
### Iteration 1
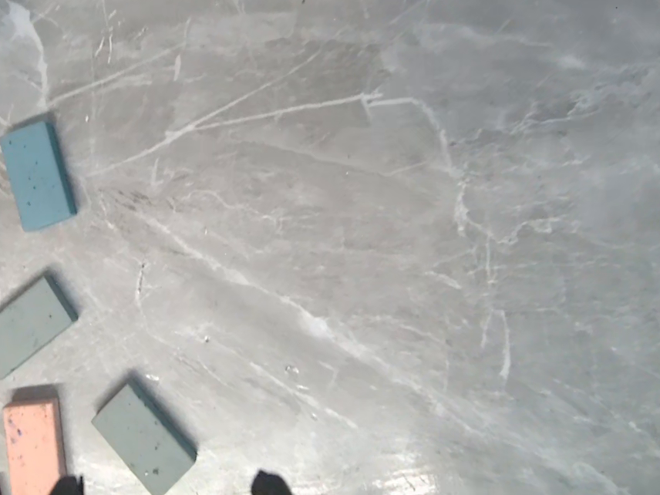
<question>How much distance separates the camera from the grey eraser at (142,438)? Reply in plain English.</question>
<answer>The camera is 0.226 m from the grey eraser at (142,438).</answer>

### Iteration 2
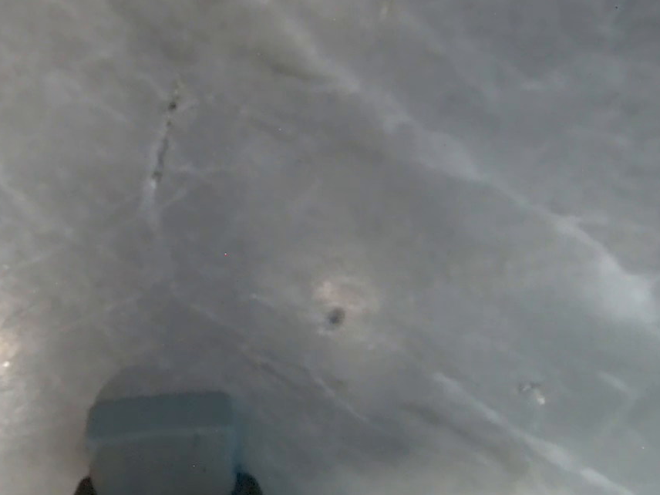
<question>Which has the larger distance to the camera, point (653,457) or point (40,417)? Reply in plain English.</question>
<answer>point (653,457)</answer>
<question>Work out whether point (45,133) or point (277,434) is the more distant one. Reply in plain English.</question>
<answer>Point (277,434).</answer>

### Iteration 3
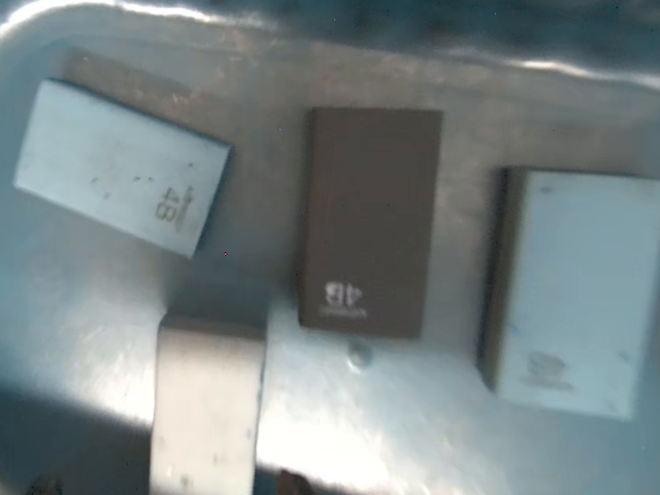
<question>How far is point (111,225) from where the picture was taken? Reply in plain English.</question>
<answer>Point (111,225) sits about 0.116 m away.</answer>
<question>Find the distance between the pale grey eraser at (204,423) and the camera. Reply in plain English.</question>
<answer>Estimated at 0.119 m.</answer>
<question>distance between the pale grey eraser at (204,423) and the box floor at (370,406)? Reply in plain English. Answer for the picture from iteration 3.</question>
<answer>~0.039 m</answer>

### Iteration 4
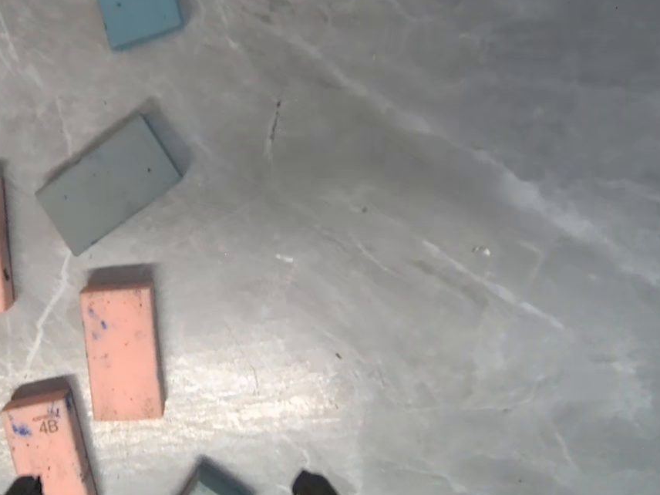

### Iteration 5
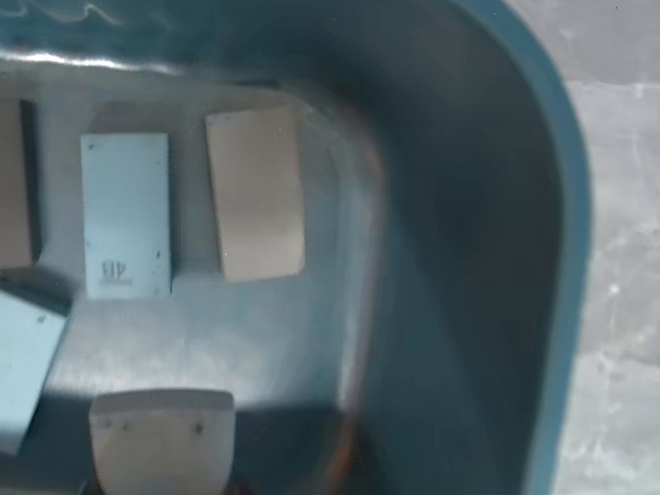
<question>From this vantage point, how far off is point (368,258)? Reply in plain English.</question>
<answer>It's roughly 0.164 m from the lens.</answer>
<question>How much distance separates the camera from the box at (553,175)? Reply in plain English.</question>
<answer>I'd say 0.107 m.</answer>
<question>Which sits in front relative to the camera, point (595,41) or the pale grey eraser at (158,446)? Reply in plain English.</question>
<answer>Pretty sure it's the pale grey eraser at (158,446).</answer>

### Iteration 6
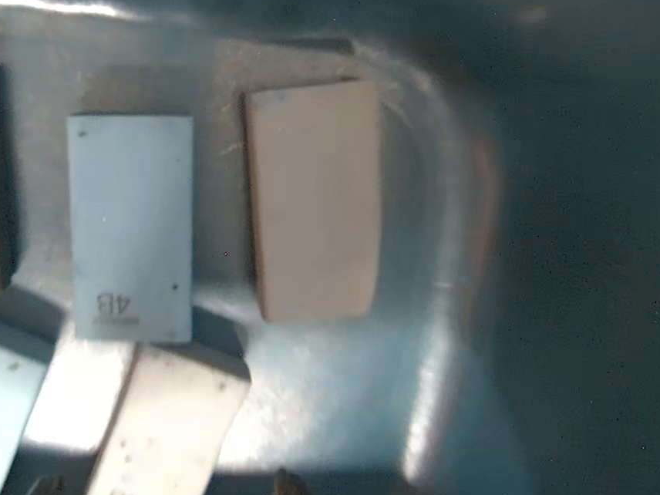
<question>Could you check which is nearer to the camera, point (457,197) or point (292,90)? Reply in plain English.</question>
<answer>Point (292,90).</answer>
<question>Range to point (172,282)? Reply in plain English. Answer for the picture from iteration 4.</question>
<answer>0.178 m, roughly.</answer>
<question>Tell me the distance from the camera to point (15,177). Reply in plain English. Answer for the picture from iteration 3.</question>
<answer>About 0.110 m.</answer>
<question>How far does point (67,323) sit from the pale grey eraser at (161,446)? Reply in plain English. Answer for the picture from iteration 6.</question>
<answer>About 0.033 m apart.</answer>
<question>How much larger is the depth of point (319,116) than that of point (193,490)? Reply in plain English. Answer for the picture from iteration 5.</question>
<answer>By about 0.066 m.</answer>
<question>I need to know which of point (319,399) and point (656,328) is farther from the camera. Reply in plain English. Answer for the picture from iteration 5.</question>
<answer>Point (656,328) is the more distant one.</answer>
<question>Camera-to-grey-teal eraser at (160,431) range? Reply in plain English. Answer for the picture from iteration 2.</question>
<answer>Its depth is about 0.083 m.</answer>
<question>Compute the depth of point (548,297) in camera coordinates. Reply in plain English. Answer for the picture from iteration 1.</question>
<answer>Roughly 0.265 m.</answer>
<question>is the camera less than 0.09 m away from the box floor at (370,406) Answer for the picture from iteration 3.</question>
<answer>No.</answer>
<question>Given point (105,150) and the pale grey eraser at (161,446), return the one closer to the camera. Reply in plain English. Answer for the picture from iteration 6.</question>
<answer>Point (105,150), I think.</answer>
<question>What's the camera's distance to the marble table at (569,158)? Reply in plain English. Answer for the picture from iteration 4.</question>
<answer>Roughly 0.197 m.</answer>
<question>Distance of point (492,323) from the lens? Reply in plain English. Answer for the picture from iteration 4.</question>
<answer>That's 0.202 m.</answer>
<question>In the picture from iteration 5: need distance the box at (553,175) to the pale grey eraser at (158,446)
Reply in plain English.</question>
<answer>About 0.082 m, straight-line.</answer>
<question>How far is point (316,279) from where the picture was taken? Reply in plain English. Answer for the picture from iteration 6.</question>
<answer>Point (316,279) sits about 0.111 m away.</answer>
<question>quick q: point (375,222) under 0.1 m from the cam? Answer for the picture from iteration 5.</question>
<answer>No.</answer>
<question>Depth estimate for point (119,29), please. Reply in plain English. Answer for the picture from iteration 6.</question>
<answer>About 0.093 m from the camera.</answer>
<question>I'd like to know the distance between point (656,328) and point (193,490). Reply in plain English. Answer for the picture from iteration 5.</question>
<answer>Around 0.165 m.</answer>
